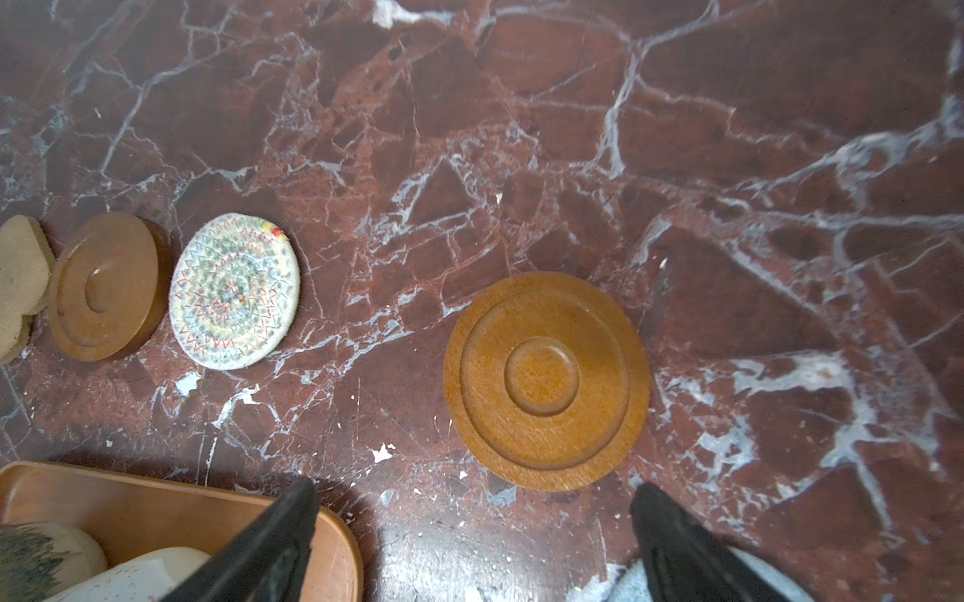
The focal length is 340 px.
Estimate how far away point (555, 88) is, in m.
0.218
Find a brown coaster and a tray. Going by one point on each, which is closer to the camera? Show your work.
Brown coaster: at (547, 366), depth ≈ 19.0 cm
Tray: at (138, 515), depth ≈ 23.5 cm
Compare the depths: 19.0 < 23.5
Closer: brown coaster
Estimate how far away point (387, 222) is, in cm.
22.9
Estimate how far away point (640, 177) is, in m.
0.199
